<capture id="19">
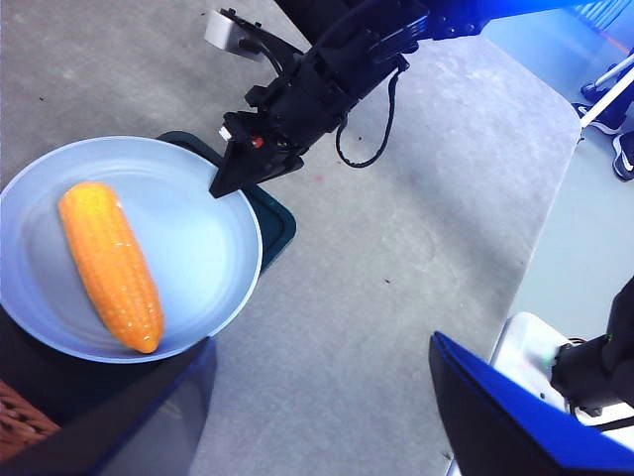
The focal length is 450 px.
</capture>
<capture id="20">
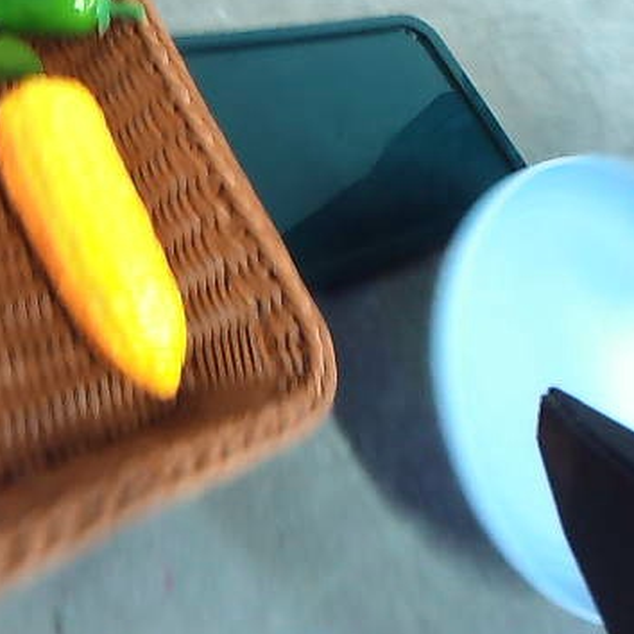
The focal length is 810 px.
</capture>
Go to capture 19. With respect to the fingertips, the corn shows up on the left side of the frame.
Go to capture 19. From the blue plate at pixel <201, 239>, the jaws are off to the right as seen in the photo.
